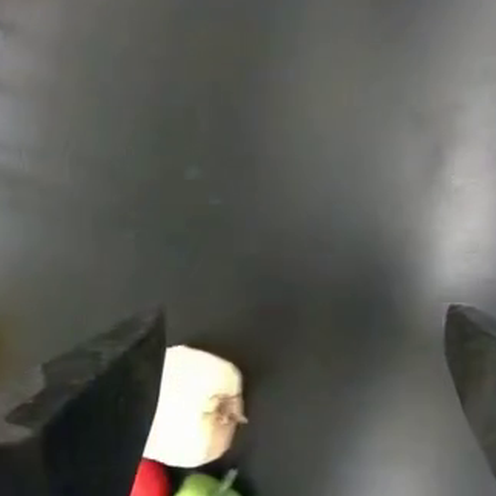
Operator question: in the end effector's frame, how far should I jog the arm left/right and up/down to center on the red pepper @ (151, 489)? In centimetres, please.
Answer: 5.3 cm left / 9.9 cm down
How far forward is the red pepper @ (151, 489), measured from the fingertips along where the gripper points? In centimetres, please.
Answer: 4.9 cm
